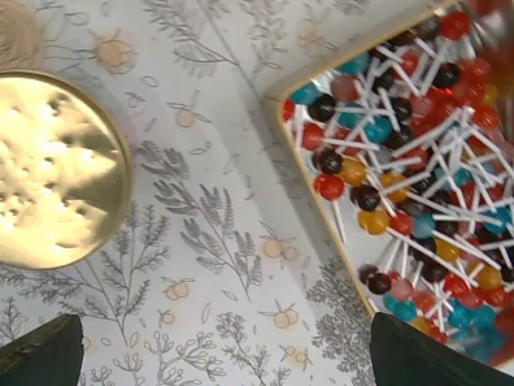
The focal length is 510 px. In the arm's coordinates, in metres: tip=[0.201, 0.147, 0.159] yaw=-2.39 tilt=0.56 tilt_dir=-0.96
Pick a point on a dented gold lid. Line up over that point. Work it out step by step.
Dented gold lid: pixel (30, 169)
Where the gripper would land: (208, 212)
Gap right in the picture ~ -0.075 m
Gap up in the picture ~ 0.035 m
Picture right, in the arm's axes = (cos(yaw), sin(yaw)) = (cos(-2.39), sin(-2.39)) = (-0.731, -0.683)
Picture up, in the arm's axes = (-sin(yaw), cos(yaw)) = (0.683, -0.731)
Move = gap right * picture right + gap up * picture up = -0.075 * (-0.731, -0.683) + 0.035 * (0.683, -0.731) = (0.079, 0.026) m
Goal = tip + move = (0.201, 0.147) + (0.079, 0.026) = (0.280, 0.173) m
Length of the move = sqrt(0.079**2 + 0.026**2) = 0.083 m
Already lined up (within 0.02 m)? 0.083 >= 0.02, so no
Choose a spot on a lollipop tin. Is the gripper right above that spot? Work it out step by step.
Lollipop tin: pixel (419, 134)
Where the gripper would land: (208, 212)
Gap right in the picture ~ 0.113 m
Gap up in the picture ~ 0.043 m
Picture right, in the arm's axes = (cos(yaw), sin(yaw)) = (cos(-2.39), sin(-2.39)) = (-0.731, -0.683)
Picture up, in the arm's axes = (-sin(yaw), cos(yaw)) = (0.683, -0.731)
Move = gap right * picture right + gap up * picture up = 0.113 * (-0.731, -0.683) + 0.043 * (0.683, -0.731) = (-0.053, -0.109) m
Goal = tip + move = (0.201, 0.147) + (-0.053, -0.109) = (0.148, 0.038) m
Length of the move = sqrt((-0.053)**2 + (-0.109)**2) = 0.121 m
Lined up (within 0.02 m)? 0.121 >= 0.02, so no
